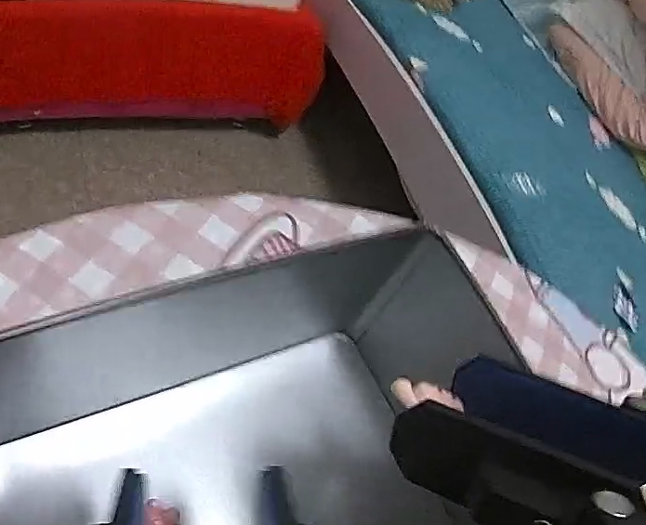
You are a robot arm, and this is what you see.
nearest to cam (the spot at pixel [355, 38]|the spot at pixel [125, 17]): The spot at pixel [125, 17].
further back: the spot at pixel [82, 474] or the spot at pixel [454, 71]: The spot at pixel [454, 71].
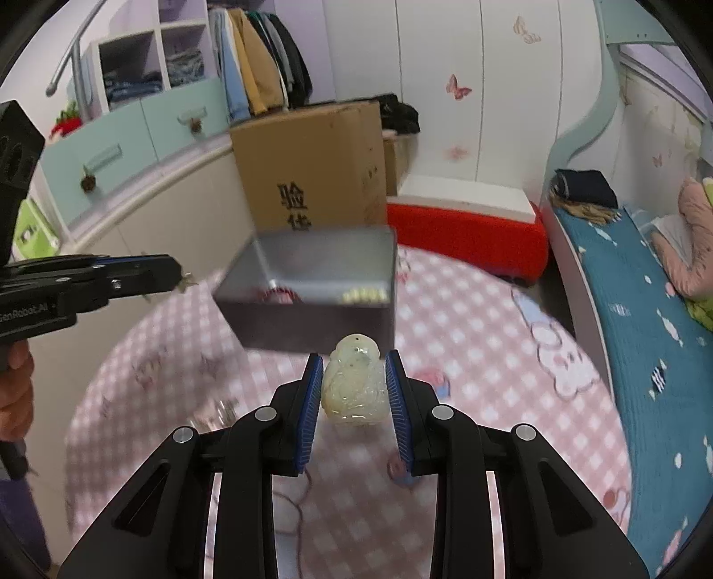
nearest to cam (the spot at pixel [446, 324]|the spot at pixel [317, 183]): The spot at pixel [446, 324].
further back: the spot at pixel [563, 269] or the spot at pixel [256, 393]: The spot at pixel [563, 269].
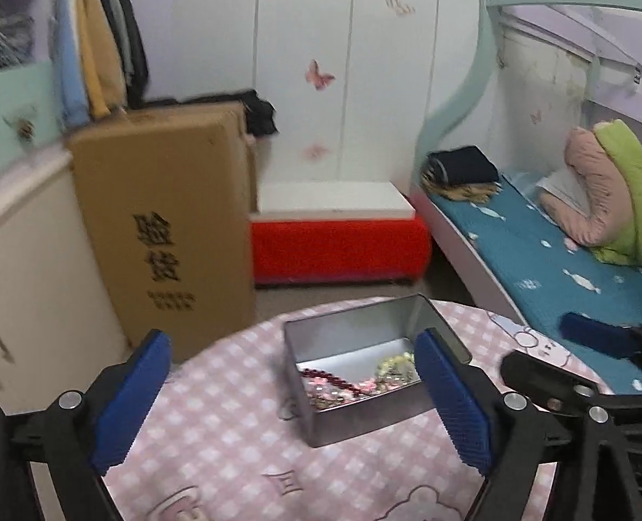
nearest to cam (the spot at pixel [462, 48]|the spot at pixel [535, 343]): The spot at pixel [535, 343].
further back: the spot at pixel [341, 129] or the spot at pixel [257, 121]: The spot at pixel [341, 129].
